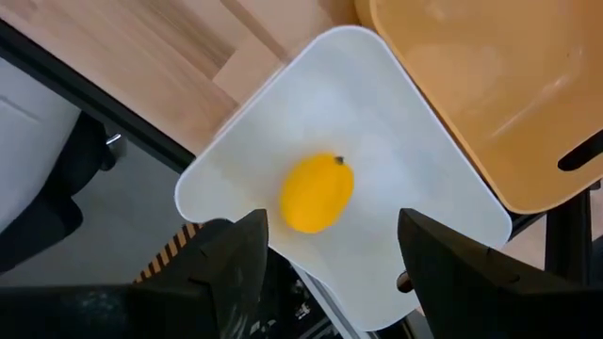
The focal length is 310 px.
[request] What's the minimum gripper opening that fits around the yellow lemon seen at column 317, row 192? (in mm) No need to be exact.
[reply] 51
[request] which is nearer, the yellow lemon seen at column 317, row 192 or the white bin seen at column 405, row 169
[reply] yellow lemon
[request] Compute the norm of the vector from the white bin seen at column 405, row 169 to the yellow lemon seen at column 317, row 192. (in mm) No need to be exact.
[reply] 90
